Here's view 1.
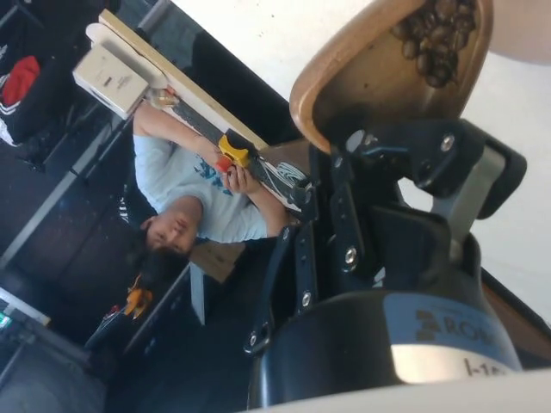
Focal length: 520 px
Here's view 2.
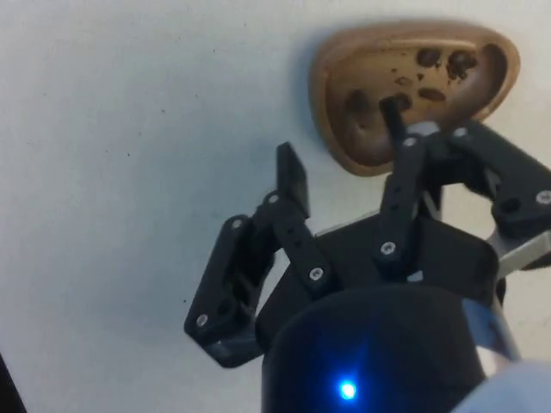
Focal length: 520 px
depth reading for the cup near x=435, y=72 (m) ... 0.25
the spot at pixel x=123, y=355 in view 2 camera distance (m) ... 0.42
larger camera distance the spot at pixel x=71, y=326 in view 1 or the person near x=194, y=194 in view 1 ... spot at pixel x=71, y=326 in view 1
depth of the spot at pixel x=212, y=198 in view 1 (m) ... 1.93
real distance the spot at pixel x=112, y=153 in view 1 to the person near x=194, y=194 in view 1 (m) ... 2.63
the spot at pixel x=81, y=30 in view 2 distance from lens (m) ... 0.26
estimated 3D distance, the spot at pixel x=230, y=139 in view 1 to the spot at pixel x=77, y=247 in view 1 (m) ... 3.80
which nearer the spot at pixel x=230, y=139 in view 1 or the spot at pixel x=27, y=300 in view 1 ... spot at pixel x=230, y=139 in view 1
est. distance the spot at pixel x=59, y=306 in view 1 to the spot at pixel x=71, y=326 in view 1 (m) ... 0.23
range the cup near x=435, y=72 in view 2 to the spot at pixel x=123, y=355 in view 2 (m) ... 0.32
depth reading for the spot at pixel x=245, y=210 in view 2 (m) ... 0.32
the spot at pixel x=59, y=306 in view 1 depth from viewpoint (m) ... 4.82
